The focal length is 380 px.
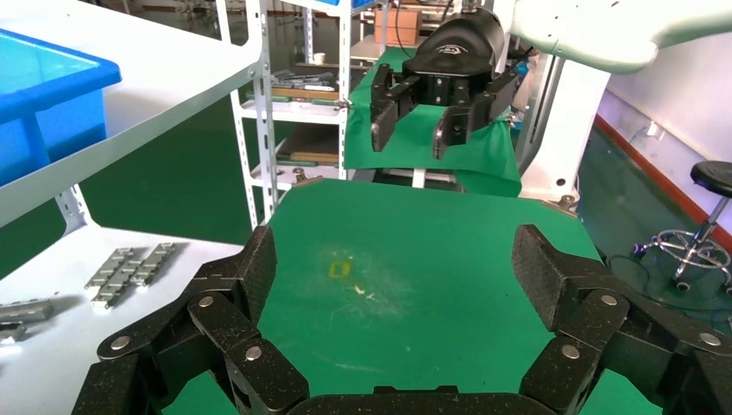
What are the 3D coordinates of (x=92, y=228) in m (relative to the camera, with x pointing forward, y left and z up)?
(0.812, 0.598, -0.036)

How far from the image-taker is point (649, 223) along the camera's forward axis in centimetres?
256.2

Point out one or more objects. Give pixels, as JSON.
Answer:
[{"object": "stool", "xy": [703, 228]}]

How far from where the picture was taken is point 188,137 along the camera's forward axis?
2974 millimetres

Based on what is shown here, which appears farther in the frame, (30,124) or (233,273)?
(30,124)

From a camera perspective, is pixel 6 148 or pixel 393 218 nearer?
pixel 6 148

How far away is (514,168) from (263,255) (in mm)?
1354

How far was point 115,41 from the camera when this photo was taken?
555 millimetres

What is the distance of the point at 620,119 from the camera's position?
148.34 inches

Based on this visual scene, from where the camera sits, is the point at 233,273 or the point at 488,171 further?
the point at 488,171

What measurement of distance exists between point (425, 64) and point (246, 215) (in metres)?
1.977

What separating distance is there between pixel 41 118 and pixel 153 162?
2.700 meters

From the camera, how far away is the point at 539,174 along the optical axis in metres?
2.008

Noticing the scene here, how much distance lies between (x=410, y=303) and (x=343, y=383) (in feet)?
0.528

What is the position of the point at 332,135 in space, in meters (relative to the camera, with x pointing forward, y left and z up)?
(2.154, 0.195, 0.440)

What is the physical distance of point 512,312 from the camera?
0.553m

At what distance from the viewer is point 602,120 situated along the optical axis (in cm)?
405.8

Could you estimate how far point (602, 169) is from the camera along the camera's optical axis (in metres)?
3.226
